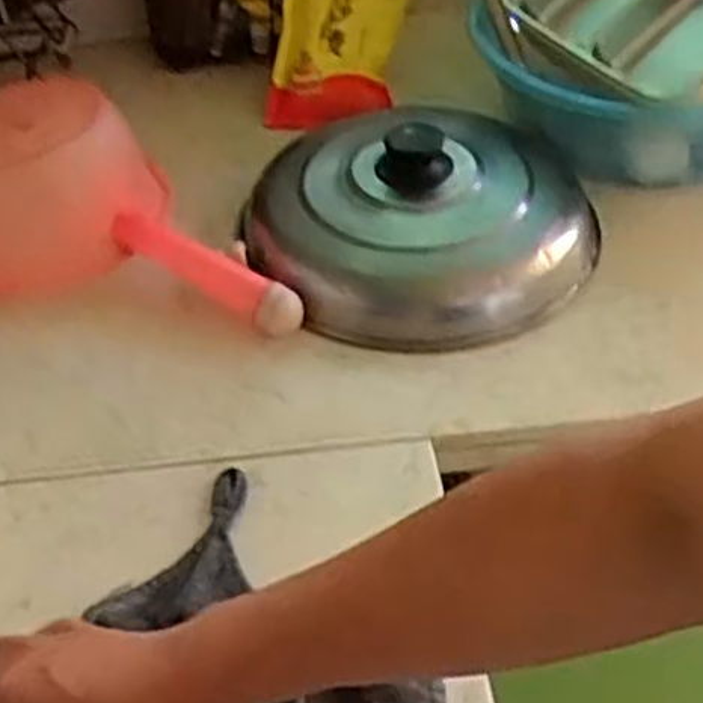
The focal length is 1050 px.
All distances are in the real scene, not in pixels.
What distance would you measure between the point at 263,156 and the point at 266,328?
0.238m

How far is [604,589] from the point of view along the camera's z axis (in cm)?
38.7

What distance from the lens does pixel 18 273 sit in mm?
805

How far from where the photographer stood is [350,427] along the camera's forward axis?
685 mm

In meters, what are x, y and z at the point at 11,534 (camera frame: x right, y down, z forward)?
(-0.209, 0.112, 0.640)

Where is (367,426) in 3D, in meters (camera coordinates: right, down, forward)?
(0.010, 0.048, 0.685)

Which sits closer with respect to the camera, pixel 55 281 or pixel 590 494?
pixel 590 494

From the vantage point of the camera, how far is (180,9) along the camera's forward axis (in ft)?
3.313

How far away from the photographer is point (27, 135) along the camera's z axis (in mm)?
766

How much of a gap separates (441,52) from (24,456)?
707 millimetres

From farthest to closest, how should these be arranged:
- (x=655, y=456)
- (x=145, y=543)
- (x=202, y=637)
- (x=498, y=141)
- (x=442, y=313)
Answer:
(x=498, y=141) > (x=442, y=313) > (x=145, y=543) > (x=202, y=637) > (x=655, y=456)

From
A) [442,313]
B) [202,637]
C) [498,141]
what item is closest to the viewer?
[202,637]

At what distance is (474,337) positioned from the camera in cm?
73.7

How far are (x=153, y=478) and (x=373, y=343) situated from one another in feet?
0.599

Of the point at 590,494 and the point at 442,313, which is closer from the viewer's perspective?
the point at 590,494

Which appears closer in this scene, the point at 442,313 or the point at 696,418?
the point at 696,418

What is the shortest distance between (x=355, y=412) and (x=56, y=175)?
295 mm

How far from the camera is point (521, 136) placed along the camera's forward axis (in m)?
0.879

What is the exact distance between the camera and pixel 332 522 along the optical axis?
63.7 centimetres

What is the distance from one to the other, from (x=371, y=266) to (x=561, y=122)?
21.4cm

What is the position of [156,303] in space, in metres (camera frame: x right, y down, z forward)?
(-0.143, -0.035, 0.762)

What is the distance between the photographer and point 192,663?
1.387 feet

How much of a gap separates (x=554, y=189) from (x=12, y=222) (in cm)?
41.4
